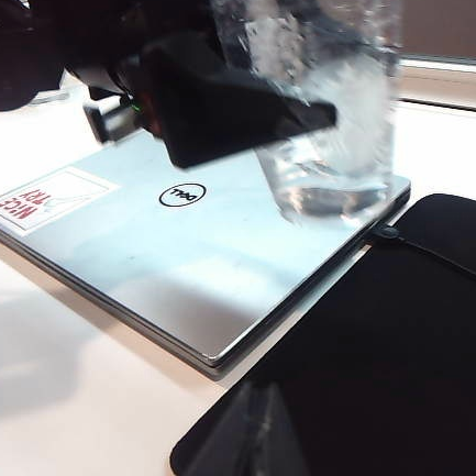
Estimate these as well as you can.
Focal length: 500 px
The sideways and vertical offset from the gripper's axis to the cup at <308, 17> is 0.006 meters to the right and 0.043 meters up.
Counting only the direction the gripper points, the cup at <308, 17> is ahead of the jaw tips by 0.150 meters.
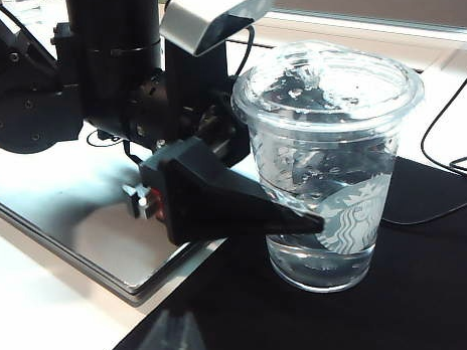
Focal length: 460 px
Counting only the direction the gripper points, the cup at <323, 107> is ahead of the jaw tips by 0.128 meters.
